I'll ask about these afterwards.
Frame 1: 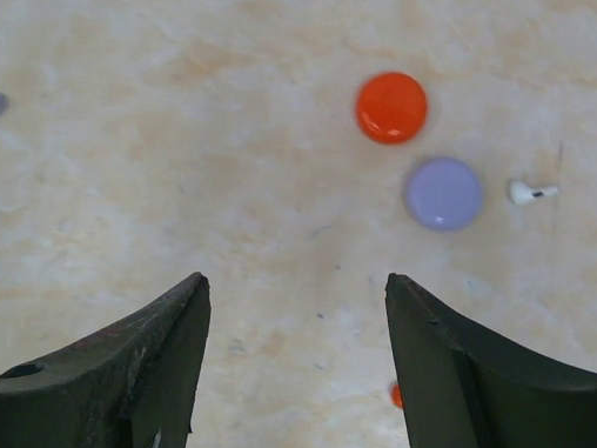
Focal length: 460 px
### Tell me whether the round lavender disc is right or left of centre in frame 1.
right

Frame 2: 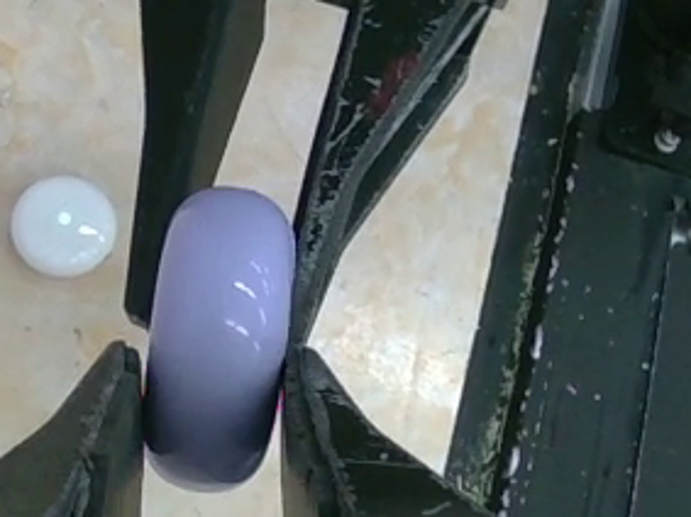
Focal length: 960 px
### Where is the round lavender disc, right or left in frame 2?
left

